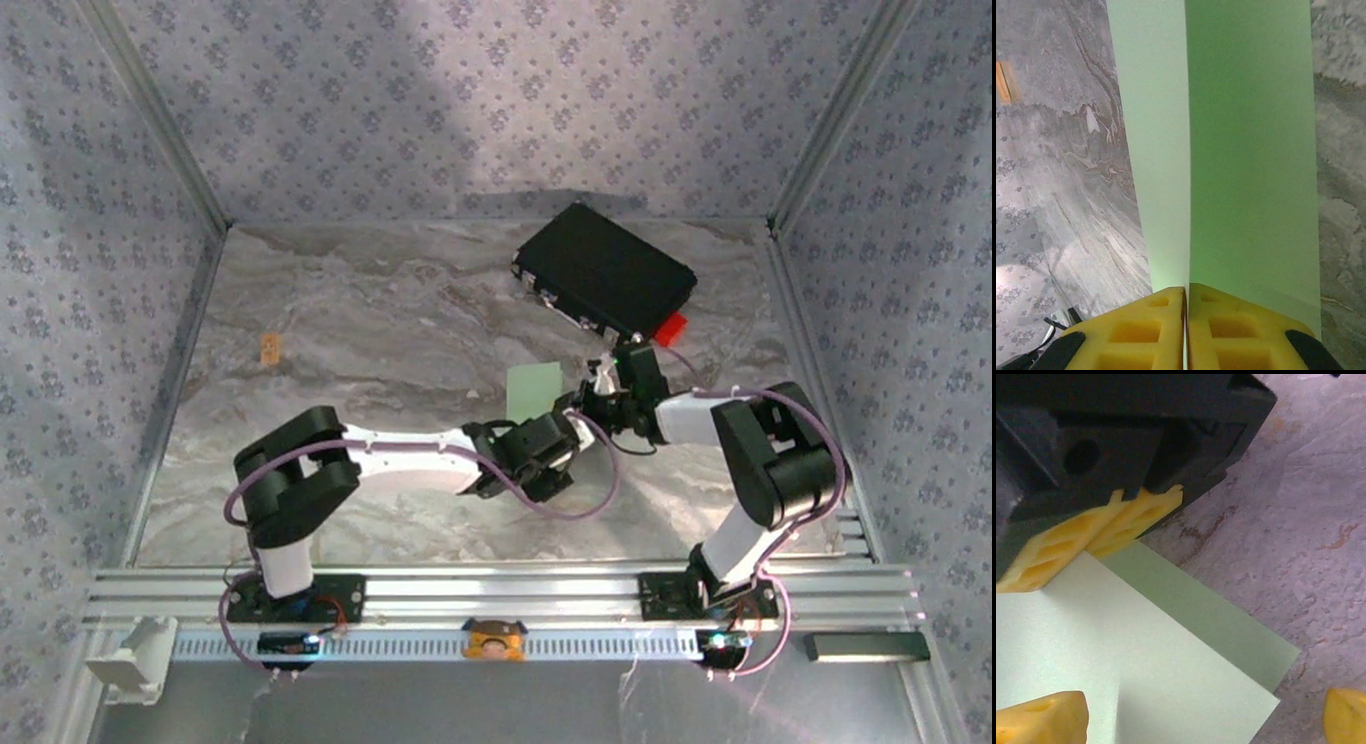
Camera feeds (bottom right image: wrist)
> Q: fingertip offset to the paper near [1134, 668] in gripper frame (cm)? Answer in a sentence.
Your fingertips get to the paper near [1134, 668] if you move the hand 2.1 centimetres to the left, 0.5 centimetres up and 1.1 centimetres forward.
